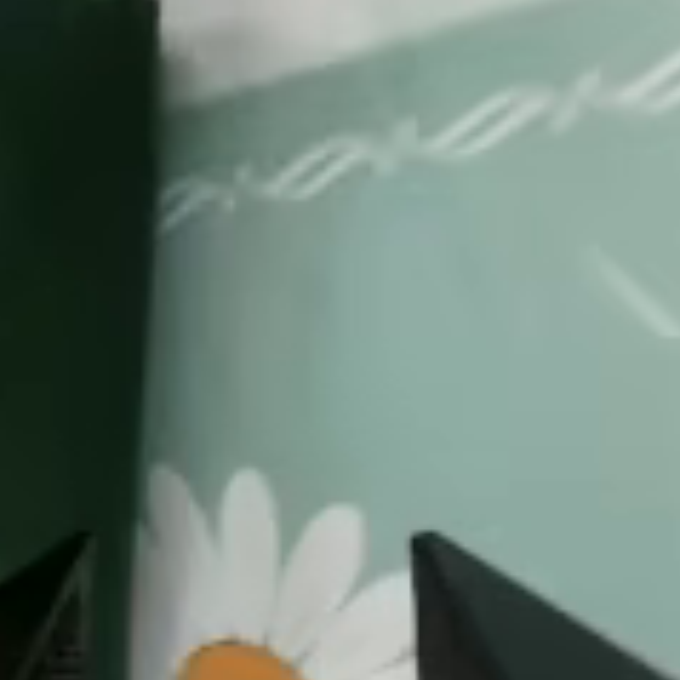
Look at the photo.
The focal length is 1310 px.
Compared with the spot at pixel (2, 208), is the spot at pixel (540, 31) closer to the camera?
yes
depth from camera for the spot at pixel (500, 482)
about 25.4 cm
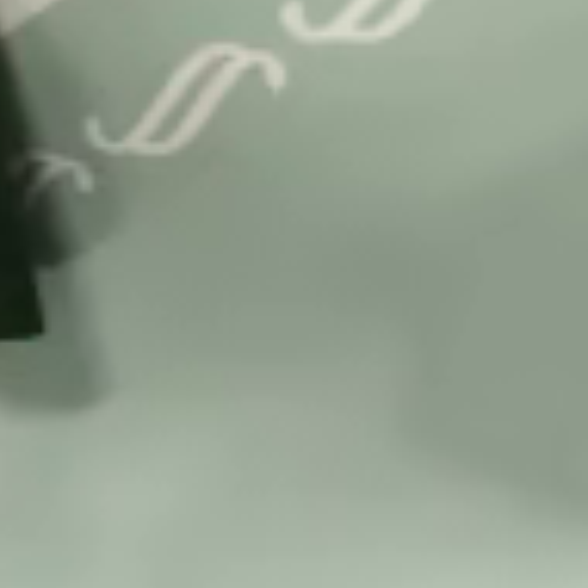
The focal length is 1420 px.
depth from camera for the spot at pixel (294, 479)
about 20.8 cm
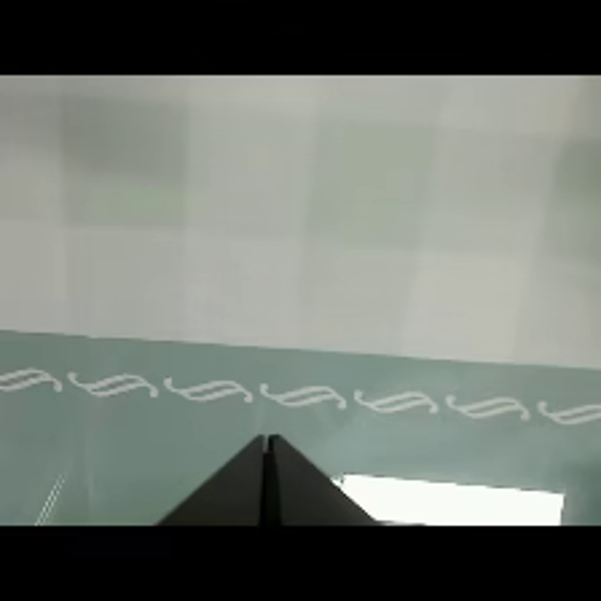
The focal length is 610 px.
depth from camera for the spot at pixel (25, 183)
about 21.3 cm
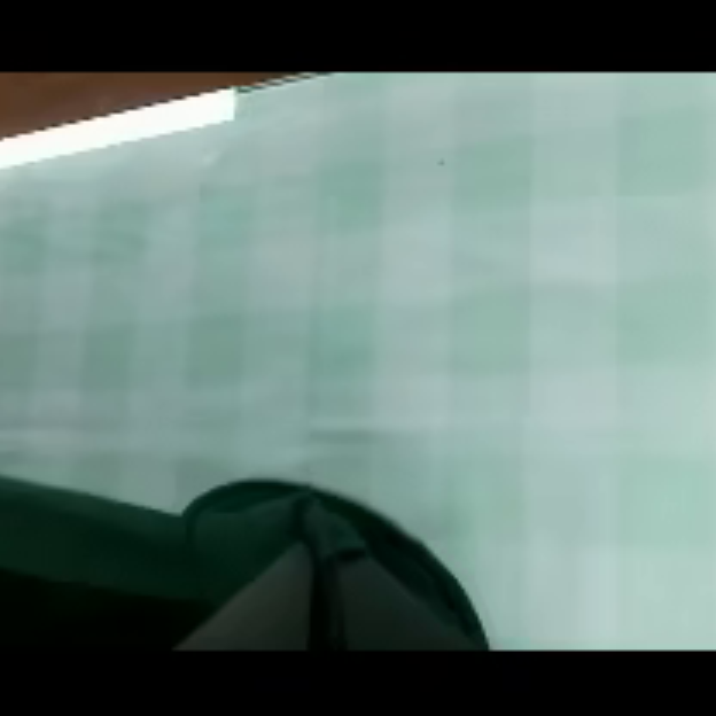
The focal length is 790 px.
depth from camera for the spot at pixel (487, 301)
about 41.0 cm
